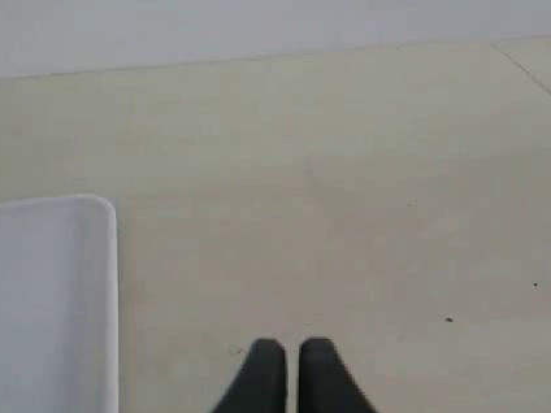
Prompt: Tell me the distance from the viewpoint to point [460, 329].
Response: 14 in.

Prompt: what's the gap in depth from point [523, 374] to point [57, 309]
Response: 2 in.

Prompt: Please report the distance between the lens and point [480, 240].
Response: 17 in.

Prompt: Estimate the distance from the camera to point [406, 335].
Response: 14 in.

Prompt: I want to know how far point [387, 229] is from the camera.
Response: 18 in.

Prompt: From point [460, 329], how far is point [480, 240]?
Response: 3 in.

Prompt: So how far away from us is point [252, 259] in this picture?
Response: 17 in.

Prompt: Estimate the distance that separates point [406, 335] and point [387, 229].
Response: 4 in.

